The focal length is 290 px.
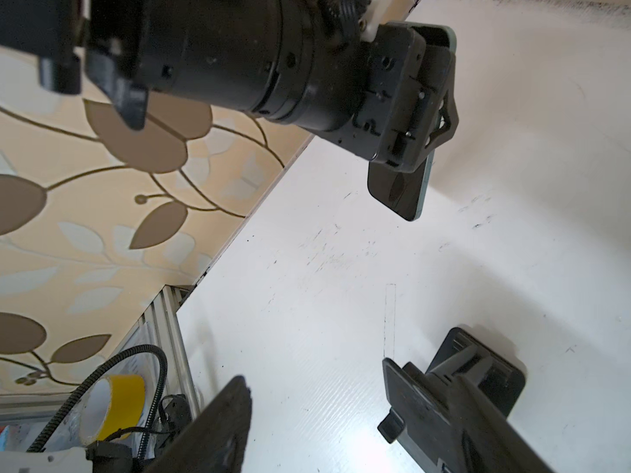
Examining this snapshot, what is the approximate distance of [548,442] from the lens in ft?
0.692

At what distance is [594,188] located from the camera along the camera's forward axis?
23.8 centimetres

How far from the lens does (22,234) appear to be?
0.458 m

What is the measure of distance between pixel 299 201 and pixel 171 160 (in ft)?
0.702

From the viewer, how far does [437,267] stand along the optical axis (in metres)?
0.303

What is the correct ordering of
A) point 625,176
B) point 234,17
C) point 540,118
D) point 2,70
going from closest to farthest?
point 234,17 < point 625,176 < point 540,118 < point 2,70

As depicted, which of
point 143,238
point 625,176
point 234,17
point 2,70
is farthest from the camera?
point 143,238

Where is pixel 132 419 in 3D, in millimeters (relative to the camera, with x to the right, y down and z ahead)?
(-285, 269, 505)

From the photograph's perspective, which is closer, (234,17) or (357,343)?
(234,17)

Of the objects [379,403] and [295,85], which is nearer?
[295,85]

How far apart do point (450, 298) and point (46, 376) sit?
29.37 inches

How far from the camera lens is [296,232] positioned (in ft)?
1.482

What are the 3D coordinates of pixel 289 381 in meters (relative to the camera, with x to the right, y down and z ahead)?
(-0.029, 0.167, 0.372)

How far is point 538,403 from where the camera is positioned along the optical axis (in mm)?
221

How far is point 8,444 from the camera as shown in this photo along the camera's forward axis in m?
0.658

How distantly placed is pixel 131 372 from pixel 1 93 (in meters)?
0.438

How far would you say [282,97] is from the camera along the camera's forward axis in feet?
0.475

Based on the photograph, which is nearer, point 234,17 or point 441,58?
point 234,17

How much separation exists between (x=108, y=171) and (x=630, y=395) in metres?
0.624

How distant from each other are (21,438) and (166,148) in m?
0.647

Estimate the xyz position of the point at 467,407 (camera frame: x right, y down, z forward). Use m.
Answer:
(0.046, 0.048, 0.085)

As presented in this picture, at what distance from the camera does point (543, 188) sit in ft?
0.866

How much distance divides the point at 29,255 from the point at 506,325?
63.3cm
